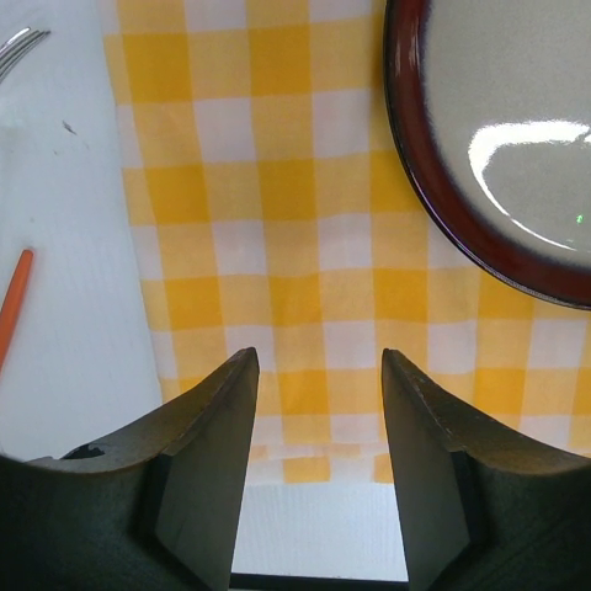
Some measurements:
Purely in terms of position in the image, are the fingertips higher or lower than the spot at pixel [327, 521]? In the image, the fingertips appear higher than the spot at pixel [327, 521].
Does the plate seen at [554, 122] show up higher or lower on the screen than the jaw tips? The plate seen at [554, 122] is higher in the shot.
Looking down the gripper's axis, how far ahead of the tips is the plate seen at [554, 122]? The plate seen at [554, 122] is 9.0 centimeters ahead.
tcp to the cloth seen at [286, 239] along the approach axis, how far 7.5 centimeters forward.
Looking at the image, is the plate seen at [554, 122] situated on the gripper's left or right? Right!
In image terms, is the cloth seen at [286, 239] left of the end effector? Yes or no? Yes
